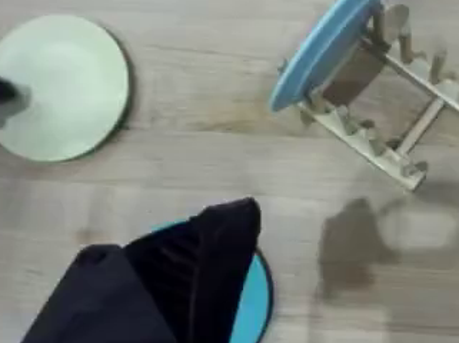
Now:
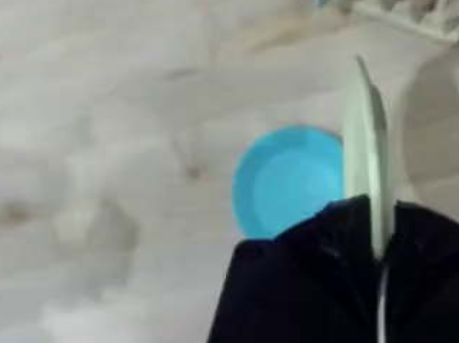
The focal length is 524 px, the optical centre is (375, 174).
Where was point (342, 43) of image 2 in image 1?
[294, 151]
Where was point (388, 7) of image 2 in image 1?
[350, 131]
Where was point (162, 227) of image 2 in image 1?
[24, 288]
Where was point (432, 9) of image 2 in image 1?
[396, 147]
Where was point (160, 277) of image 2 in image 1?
out of view
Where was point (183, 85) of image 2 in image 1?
[111, 140]
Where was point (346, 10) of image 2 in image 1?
[309, 119]
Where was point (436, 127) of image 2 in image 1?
[365, 271]
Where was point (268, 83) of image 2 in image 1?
[201, 167]
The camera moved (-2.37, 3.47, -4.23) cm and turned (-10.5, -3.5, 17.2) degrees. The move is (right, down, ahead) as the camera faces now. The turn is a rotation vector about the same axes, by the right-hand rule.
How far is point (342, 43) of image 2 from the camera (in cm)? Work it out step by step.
In image 1: (294, 151)
Lens distortion: small
Corrected for the turn = (294, 151) rotated by (10.5, 3.5, -17.2) degrees = (307, 76)
Shift in x = 307 - 342 = -35 px
Pixels from centre = 307 - 375 = -68 px
Depth = (focal length · move right - pixels from centre · move ahead) / shift = (524 · (-2.37) - (-68) · (-4.23)) / (-35) = (-1241.88 - 287.64) / (-35) = -1529.52 / (-35) = 43.7 cm
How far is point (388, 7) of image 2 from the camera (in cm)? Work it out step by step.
In image 1: (350, 131)
Lens distortion: small
Corrected for the turn = (350, 131) rotated by (10.5, 3.5, -17.2) degrees = (355, 38)
Shift in x = 355 - 388 = -33 px
Pixels from centre = 355 - 375 = -20 px
Depth = (focal length · move right - pixels from centre · move ahead) / shift = (524 · (-2.37) - (-20) · (-4.23)) / (-33) = (-1241.88 - 84.6) / (-33) = -1326.48 / (-33) = 40.2 cm
